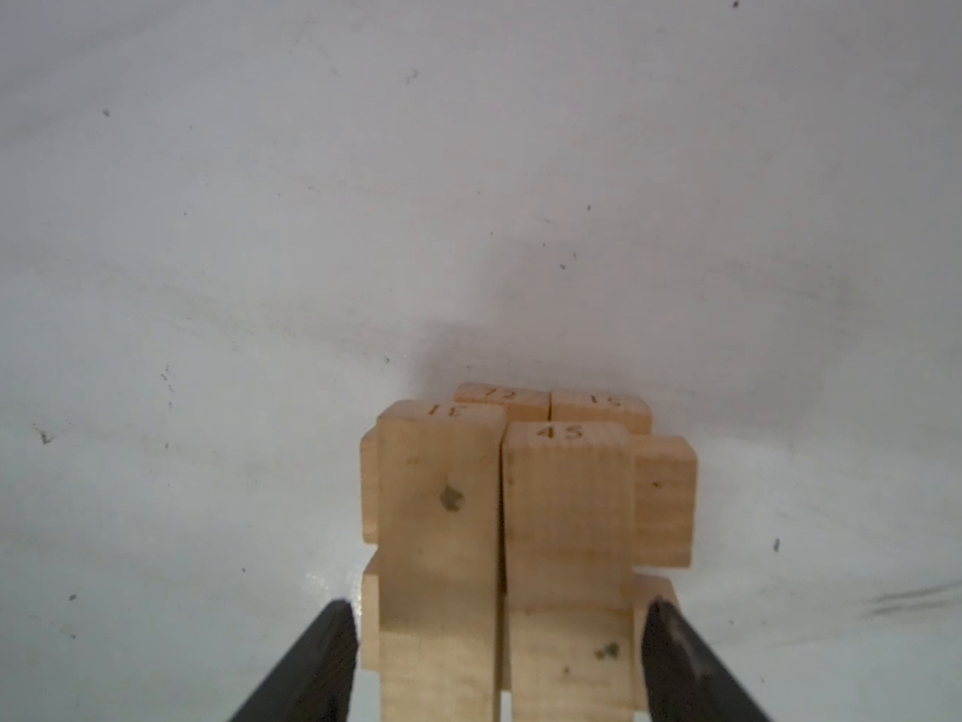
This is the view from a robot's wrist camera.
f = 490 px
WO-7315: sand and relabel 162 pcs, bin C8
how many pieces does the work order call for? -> 162 pcs
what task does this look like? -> It looks like stacking or unstacking wooden blocks.
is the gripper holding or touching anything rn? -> Possibly the top wooden blocks, contact isn't clear
How should I move, left or right, to get my gripper in line with the wood blocks at (570, 525)? -> Horizontally, the wood blocks at (570, 525) are offset from the gripper to the right.
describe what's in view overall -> A stack of light wooden blocks, some with numbers on their ends, sits on a scuffed white surface. The dark tips of a gripper come in from the bottom edge on either side of the stack. The rest of the surface is empty apart from small marks and smudges.
wrist cam: the wood blocks at (570, 525) above or below the jaws' center line, how far
Roughly is fine. -> The up/down move of the end effector in its own frame that lines it up with the wood blocks at (570, 525) is 0.02m up.
